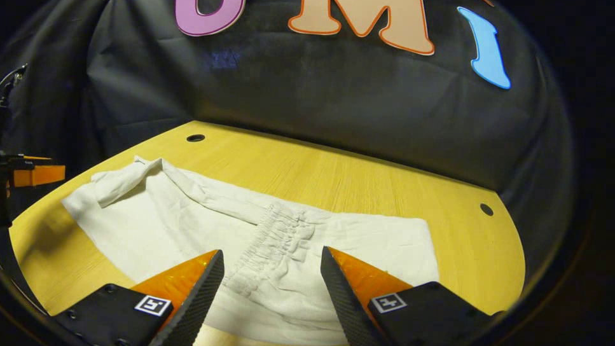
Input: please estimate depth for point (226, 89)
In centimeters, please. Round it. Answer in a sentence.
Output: It's about 51cm away.
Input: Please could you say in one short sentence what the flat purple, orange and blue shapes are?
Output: They are decorative letters on the black backdrop.
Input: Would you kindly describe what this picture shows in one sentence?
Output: A gripper with two orange and black fingers is held over a white piece of fabric with a gathered section, lying on a yellow wooden table in front of a black backdrop with colourful letters.
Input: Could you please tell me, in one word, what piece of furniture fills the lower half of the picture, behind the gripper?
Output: Table
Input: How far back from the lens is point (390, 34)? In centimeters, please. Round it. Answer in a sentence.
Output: The depth is 34cm.
